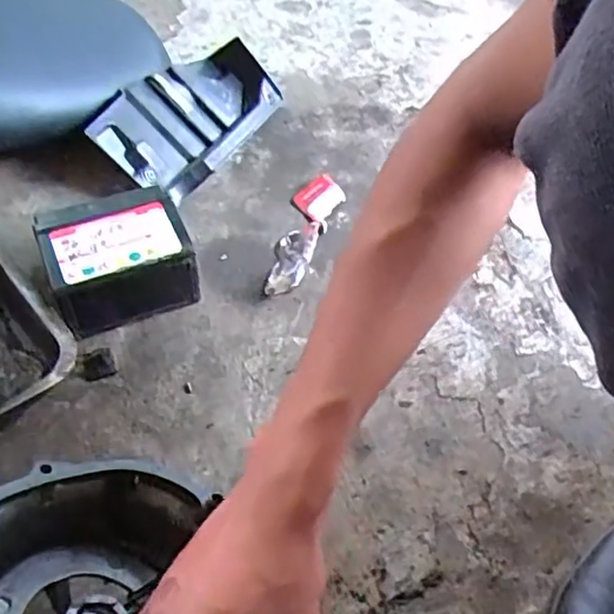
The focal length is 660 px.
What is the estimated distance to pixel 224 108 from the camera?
0.70 meters

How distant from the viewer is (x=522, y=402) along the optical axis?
20.38 inches

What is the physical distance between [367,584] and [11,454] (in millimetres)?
265

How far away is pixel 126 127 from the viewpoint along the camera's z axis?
612 millimetres

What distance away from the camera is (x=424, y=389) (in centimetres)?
52.1

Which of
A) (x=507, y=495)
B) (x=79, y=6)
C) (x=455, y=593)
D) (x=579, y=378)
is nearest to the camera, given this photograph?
(x=455, y=593)

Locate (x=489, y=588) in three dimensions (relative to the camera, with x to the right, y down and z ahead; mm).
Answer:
(121, 186, 432)

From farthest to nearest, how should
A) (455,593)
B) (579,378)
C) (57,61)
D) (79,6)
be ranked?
1. (57,61)
2. (79,6)
3. (579,378)
4. (455,593)

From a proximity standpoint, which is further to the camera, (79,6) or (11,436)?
(79,6)

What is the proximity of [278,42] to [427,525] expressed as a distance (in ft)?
1.97

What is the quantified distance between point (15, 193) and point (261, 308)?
0.879 ft

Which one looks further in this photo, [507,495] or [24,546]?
[507,495]

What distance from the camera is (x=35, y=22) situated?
83.5 centimetres

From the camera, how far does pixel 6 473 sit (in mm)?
466

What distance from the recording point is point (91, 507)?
38.7cm

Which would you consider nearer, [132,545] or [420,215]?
[420,215]

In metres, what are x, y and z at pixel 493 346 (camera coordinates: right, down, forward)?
(0.156, 0.033, 0.549)

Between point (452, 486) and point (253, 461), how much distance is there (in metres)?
0.20

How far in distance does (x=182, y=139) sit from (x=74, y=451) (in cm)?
33.2

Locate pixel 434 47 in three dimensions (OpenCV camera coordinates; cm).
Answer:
(15.8, -32.1, 81.2)

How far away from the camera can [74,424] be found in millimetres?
486

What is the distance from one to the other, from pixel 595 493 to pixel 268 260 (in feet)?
1.07

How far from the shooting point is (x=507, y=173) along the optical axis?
0.35 meters
